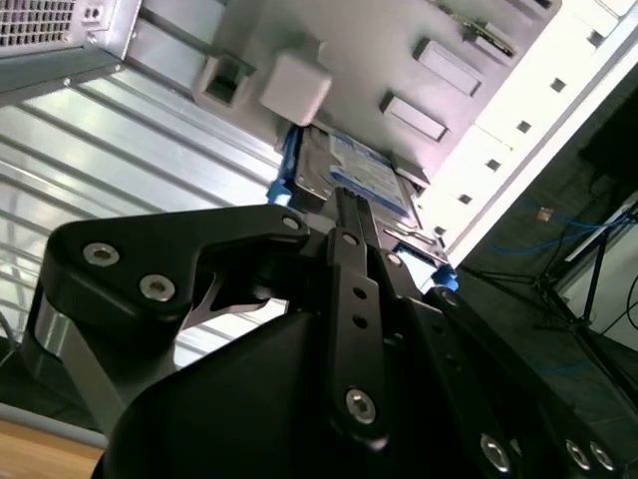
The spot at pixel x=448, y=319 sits 4.4 inches from the camera.
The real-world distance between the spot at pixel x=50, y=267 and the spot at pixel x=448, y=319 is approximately 3.8 inches.
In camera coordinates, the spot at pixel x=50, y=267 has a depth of 2.8 inches.
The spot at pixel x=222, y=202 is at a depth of 15.0 inches.
